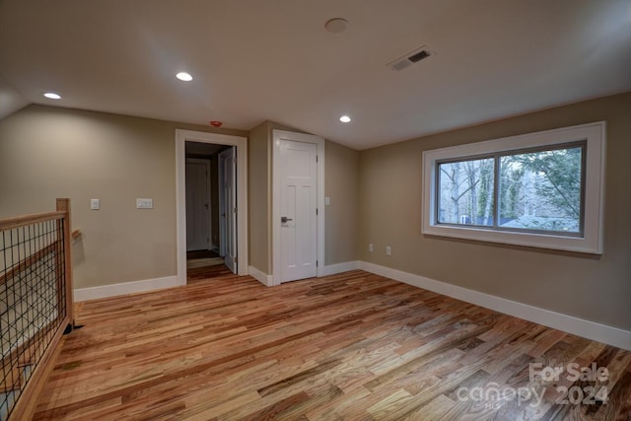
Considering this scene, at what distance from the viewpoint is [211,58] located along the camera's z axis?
7.47ft

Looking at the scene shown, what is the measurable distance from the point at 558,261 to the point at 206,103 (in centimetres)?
398

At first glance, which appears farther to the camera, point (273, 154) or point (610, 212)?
point (273, 154)

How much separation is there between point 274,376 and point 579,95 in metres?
3.38

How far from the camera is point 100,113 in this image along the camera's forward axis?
11.2 feet

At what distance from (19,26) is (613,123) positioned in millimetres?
4498

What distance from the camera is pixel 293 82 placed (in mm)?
2701

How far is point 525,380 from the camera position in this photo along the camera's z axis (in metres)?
1.91

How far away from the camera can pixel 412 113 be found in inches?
125

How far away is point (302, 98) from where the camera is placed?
10.1 ft

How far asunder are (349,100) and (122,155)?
2.93 meters

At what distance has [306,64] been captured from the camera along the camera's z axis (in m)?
2.38

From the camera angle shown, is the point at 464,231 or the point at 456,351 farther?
the point at 464,231

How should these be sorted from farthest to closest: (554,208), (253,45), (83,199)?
(83,199) > (554,208) > (253,45)

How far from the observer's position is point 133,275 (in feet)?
12.0

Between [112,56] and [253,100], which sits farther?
[253,100]

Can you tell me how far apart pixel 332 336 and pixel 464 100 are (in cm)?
258

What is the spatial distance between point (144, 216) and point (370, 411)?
350 centimetres

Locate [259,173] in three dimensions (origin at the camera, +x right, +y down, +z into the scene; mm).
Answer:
(-819, -551, 4082)

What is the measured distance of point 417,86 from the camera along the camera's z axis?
2604 mm

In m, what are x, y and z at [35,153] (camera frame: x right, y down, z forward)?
(-3.14, -0.64, 3.12)

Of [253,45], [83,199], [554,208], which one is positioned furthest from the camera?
[83,199]

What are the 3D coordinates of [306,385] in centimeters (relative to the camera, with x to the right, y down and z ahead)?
(-6, 117, 186)
